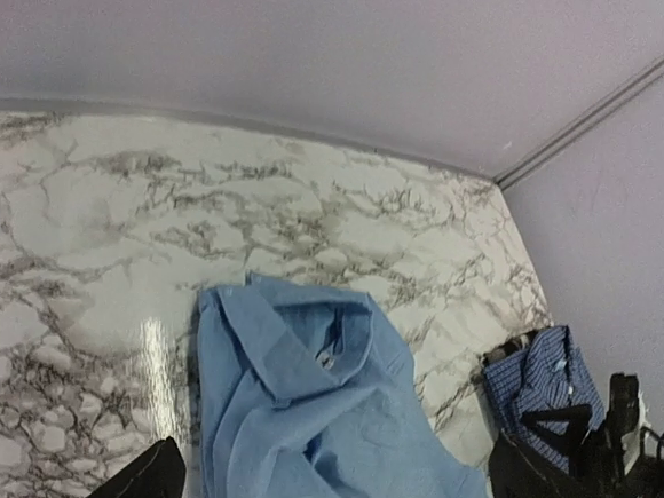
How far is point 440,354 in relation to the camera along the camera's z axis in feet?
1.552

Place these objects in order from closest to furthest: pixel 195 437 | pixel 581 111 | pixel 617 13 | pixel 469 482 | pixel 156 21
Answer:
pixel 195 437
pixel 156 21
pixel 469 482
pixel 617 13
pixel 581 111

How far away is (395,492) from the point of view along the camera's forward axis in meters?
0.309

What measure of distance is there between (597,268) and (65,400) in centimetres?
86.8

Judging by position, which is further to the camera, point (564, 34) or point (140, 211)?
point (564, 34)

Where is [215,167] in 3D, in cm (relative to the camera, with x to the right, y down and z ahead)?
(-13.4, -9.4, 42.6)

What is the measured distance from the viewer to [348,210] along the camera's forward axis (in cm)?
50.8

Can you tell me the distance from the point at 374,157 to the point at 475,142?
0.230 metres

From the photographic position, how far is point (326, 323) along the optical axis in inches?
15.12

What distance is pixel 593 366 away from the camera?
2.133 ft

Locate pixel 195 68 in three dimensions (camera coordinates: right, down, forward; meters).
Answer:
(-0.157, -0.209, 0.395)

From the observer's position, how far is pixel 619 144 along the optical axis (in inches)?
24.23

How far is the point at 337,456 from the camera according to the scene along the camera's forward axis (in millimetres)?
276

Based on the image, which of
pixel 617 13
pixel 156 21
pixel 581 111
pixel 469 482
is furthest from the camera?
pixel 581 111

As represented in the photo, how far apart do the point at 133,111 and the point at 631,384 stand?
58.5 cm

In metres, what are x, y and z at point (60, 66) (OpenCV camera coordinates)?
(-0.299, -0.204, 0.322)

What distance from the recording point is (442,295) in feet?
1.735

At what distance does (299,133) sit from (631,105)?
0.665m

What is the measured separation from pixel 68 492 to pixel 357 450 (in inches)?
9.40

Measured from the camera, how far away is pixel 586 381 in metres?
0.540

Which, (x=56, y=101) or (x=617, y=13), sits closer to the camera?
(x=56, y=101)

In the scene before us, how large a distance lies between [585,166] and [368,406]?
70.7cm

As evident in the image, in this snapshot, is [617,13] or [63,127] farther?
[617,13]
